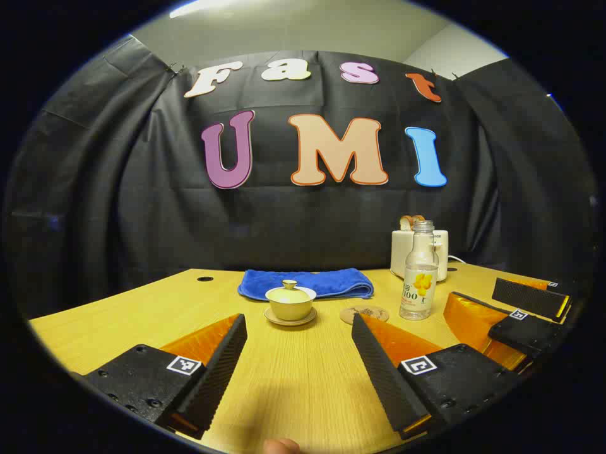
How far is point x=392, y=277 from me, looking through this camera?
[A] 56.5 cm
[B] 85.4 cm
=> [A]
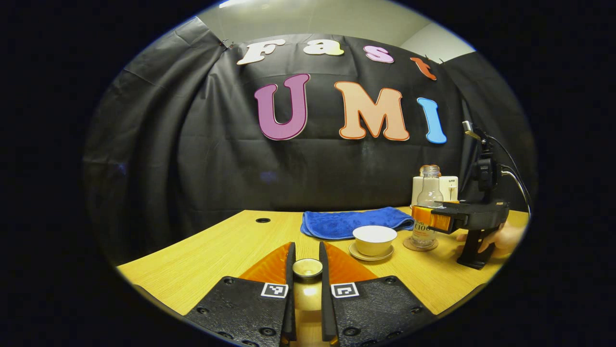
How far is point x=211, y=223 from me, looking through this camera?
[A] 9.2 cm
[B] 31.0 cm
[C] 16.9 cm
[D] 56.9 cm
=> [D]
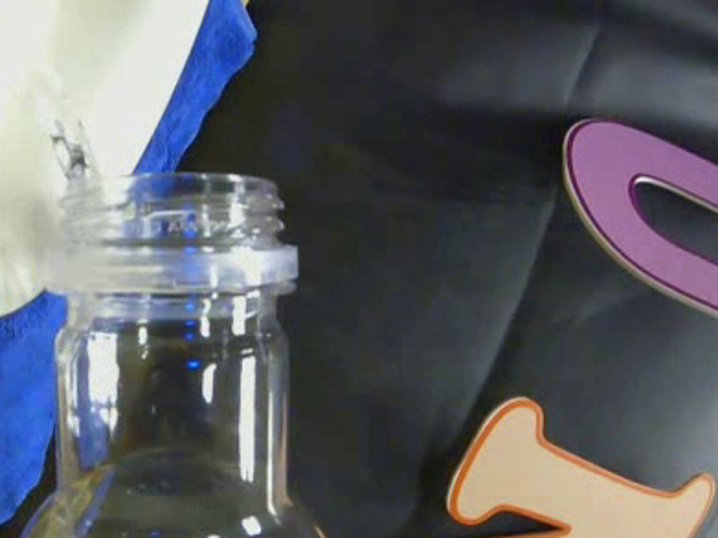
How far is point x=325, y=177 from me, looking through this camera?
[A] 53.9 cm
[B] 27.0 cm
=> [A]
